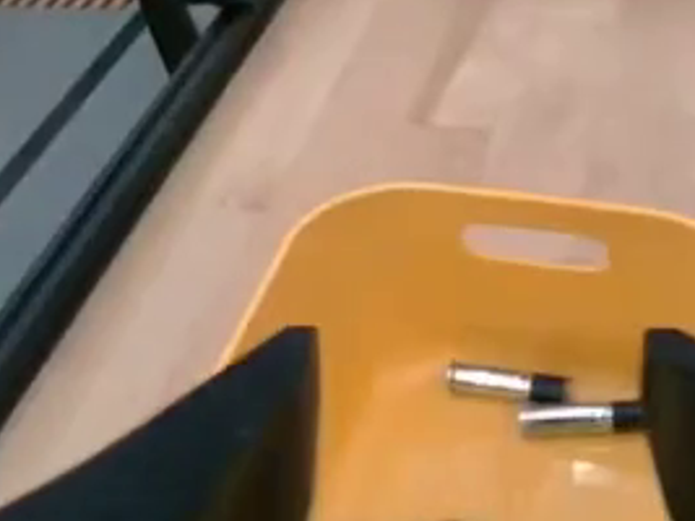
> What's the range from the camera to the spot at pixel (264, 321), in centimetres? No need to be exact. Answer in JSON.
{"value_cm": 25}
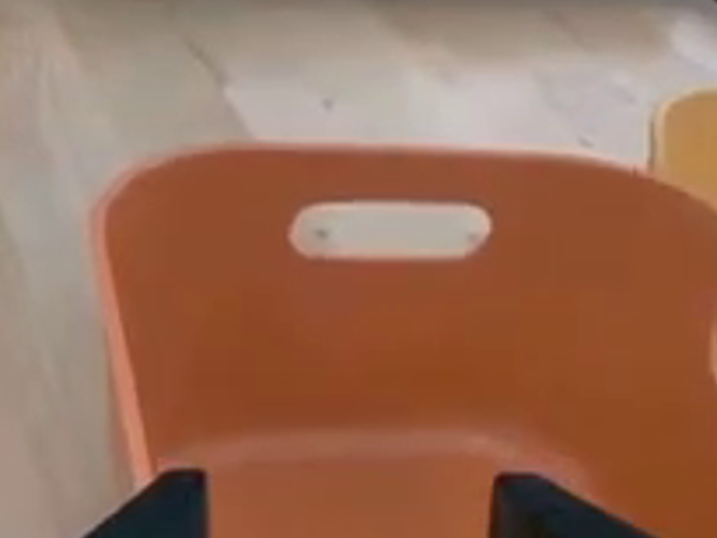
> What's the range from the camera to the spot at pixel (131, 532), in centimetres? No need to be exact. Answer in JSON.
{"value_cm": 9}
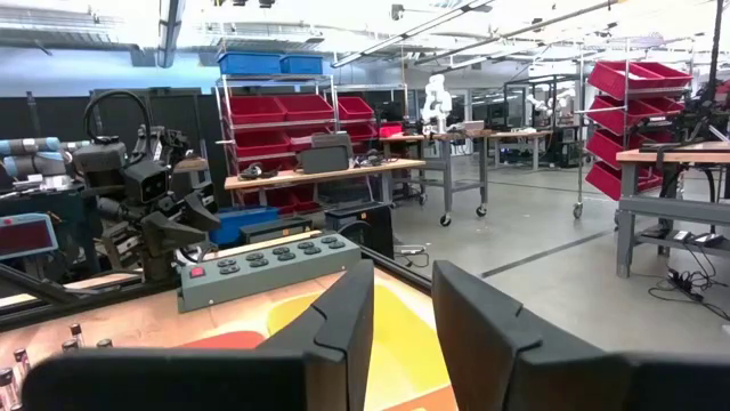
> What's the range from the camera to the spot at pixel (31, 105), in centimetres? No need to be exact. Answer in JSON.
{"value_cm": 316}
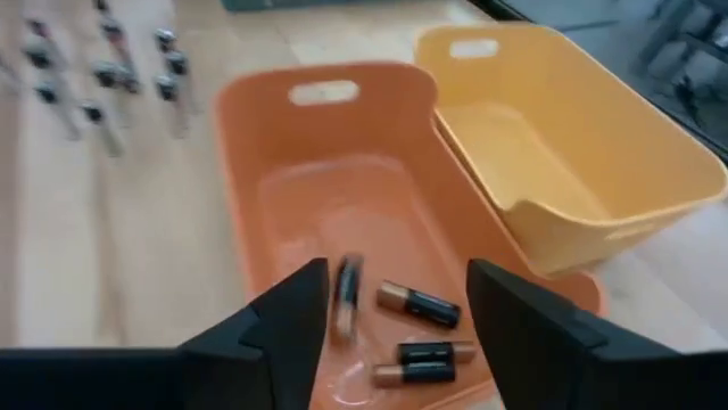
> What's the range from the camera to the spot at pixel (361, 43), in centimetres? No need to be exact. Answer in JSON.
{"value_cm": 42}
